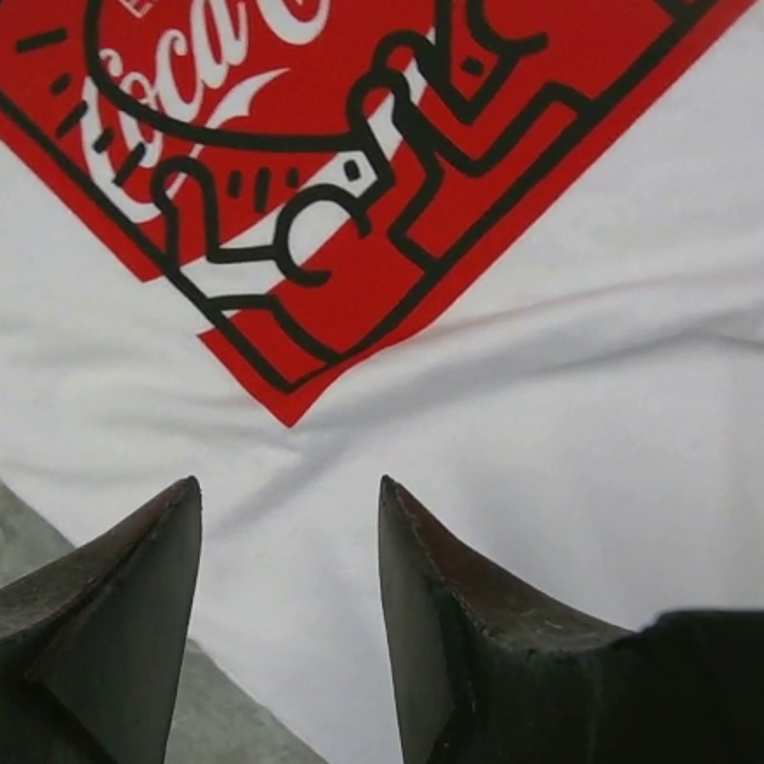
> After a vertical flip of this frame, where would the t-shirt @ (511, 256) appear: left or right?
right
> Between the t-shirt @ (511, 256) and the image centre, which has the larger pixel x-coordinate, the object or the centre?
the object
